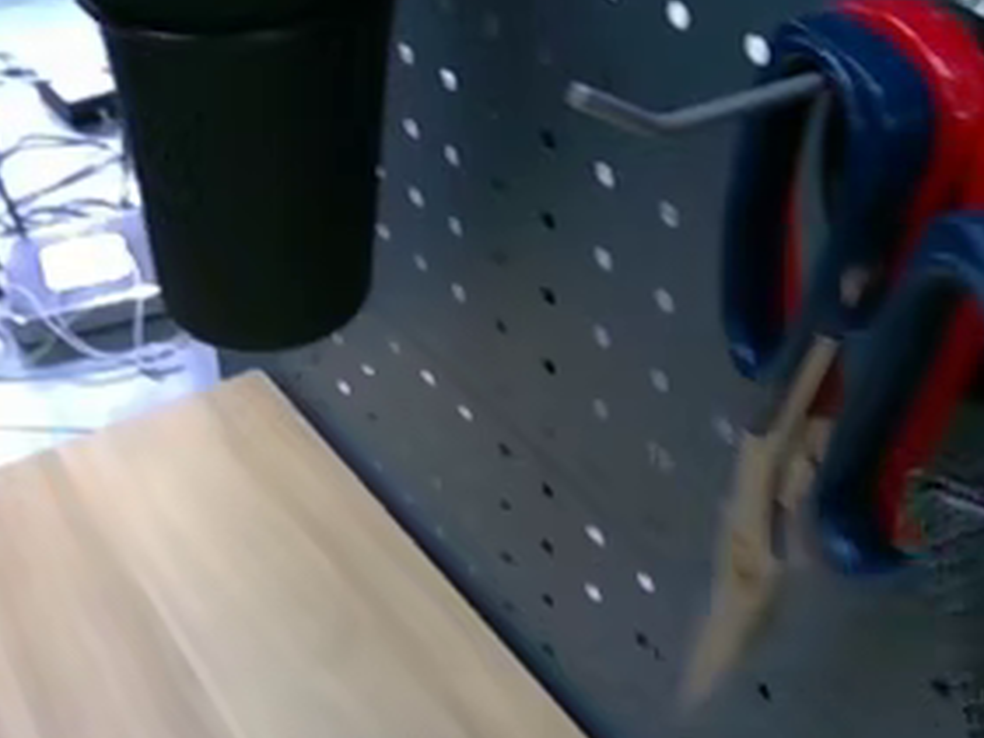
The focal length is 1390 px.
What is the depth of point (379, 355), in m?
0.513
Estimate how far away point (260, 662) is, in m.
0.496
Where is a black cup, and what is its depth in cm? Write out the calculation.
Location: (253, 61)
Opposite edges: (124, 119), (387, 46)
Apparent size = sqrt((387 - 124)^2 + (119 - 46)^2) = 273 px
Physical size ≈ 6.3 cm
Distance = focal length * physical size / apparent size = 1390 * 6.3 / 273 = 32.1 cm
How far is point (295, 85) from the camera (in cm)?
30.0
